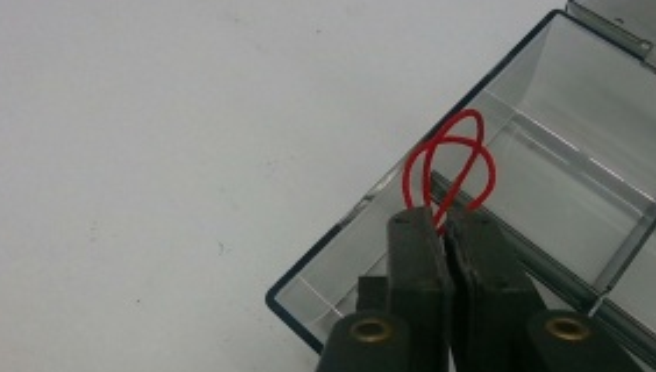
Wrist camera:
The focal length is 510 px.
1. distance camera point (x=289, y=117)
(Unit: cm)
19.8 centimeters
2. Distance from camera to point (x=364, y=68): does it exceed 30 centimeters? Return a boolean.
false
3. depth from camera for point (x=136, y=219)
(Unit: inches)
7.2 inches
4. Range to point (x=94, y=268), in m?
0.177 meters
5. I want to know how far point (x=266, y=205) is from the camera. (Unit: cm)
18.1 centimeters
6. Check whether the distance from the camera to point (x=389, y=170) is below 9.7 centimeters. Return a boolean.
false
